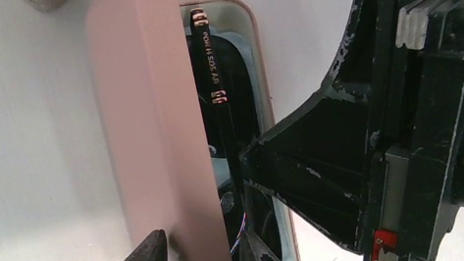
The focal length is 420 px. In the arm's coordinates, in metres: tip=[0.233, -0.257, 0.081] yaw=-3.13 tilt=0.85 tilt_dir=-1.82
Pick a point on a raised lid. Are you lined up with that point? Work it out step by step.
Raised lid: pixel (152, 130)
Where the gripper would land if lowered straight down: (202, 241)
Offset right in the image ~ -0.018 m
Offset up in the image ~ 0.038 m
Image right, in the arm's axes = (cos(yaw), sin(yaw)) = (cos(-3.13), sin(-3.13)) = (-1.000, -0.012)
Image up, in the arm's axes = (-sin(yaw), cos(yaw)) = (0.012, -1.000)
Move = offset right * image right + offset up * image up = -0.018 * (-1.000, -0.012) + 0.038 * (0.012, -1.000) = (0.018, -0.038) m
Target = tip + move = (0.233, -0.257) + (0.018, -0.038) = (0.251, -0.295) m
Distance to move = sqrt(0.018**2 + (-0.038)**2) = 0.042 m
Lined up (within 0.02 m)? 0.042 >= 0.02, so no
